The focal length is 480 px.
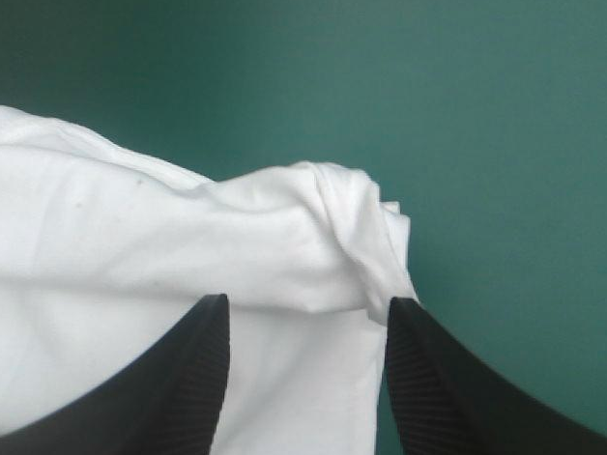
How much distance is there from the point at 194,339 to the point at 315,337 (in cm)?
11.9

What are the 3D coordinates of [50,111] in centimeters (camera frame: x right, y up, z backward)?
(-12.3, 5.7, -23.3)

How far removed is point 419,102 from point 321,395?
13.5cm

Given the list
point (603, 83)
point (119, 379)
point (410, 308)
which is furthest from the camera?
point (603, 83)

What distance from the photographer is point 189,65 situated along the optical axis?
0.223 meters

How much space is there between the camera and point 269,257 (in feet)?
0.615

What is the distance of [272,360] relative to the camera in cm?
20.9

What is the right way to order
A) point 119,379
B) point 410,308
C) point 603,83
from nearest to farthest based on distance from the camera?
point 119,379 → point 410,308 → point 603,83

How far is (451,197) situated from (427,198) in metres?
0.010

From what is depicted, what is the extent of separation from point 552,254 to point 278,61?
5.80 inches

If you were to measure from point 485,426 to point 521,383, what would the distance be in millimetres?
162

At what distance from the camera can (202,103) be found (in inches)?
8.77

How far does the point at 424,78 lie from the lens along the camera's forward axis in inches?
8.27

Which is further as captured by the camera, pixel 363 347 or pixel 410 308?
pixel 363 347

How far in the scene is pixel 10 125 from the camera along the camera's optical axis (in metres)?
0.205

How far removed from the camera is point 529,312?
0.209m

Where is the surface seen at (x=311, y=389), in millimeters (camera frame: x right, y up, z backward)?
(4, -70, -210)

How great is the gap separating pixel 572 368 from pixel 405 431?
0.138m

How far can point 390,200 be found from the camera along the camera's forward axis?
0.704 ft

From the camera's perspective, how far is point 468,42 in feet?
0.679

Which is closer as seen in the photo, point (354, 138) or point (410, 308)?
point (410, 308)

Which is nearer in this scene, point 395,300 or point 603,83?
point 395,300

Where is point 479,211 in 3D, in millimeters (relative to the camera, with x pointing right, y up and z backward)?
(77, 7, -209)
